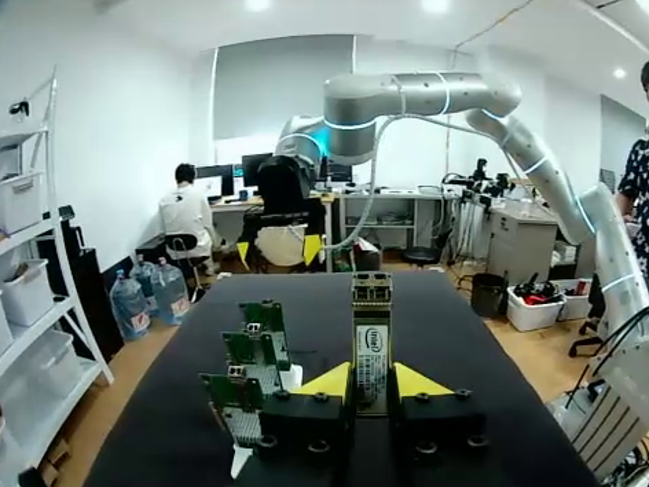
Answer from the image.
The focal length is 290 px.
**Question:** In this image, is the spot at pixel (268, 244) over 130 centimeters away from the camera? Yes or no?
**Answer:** yes

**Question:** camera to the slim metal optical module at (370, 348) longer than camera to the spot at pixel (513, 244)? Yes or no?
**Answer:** no

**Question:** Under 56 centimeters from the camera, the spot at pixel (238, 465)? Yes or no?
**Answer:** yes

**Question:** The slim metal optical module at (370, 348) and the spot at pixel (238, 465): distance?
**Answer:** around 31.3 centimeters

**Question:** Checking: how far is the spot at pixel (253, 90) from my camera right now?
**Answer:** around 294.7 centimeters

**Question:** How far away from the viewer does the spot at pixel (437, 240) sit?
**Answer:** around 192.0 centimeters

